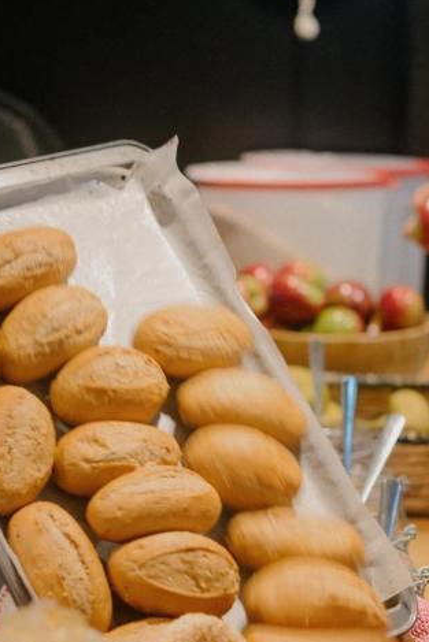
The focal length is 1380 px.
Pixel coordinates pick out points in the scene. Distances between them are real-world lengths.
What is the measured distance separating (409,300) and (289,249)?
291 millimetres

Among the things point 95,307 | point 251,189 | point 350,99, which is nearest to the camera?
point 95,307

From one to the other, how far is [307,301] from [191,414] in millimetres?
1591

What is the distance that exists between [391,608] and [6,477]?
31 centimetres

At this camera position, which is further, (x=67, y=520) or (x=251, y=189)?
(x=251, y=189)

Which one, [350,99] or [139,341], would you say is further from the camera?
[350,99]

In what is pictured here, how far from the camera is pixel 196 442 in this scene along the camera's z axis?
1068 millimetres

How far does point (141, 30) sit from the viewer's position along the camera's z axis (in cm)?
378

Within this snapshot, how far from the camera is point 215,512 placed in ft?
3.37

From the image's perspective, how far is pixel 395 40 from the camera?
12.5ft

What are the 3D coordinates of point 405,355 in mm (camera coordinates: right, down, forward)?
(350, 63, 2559)

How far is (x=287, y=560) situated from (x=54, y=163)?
0.42m

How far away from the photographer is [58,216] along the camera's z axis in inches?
47.3

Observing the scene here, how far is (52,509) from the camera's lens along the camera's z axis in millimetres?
992

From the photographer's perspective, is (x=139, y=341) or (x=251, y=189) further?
(x=251, y=189)

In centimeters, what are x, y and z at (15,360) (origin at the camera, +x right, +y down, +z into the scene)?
(-15, 3, 107)

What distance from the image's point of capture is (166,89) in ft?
12.5

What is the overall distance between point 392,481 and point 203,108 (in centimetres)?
271

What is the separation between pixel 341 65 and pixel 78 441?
9.57ft

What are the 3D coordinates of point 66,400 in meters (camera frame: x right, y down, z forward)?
(-0.11, 0.06, 1.06)

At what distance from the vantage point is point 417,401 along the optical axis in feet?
6.88

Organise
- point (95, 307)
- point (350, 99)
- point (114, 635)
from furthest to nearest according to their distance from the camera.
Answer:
point (350, 99) → point (95, 307) → point (114, 635)

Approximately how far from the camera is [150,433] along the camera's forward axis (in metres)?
1.06
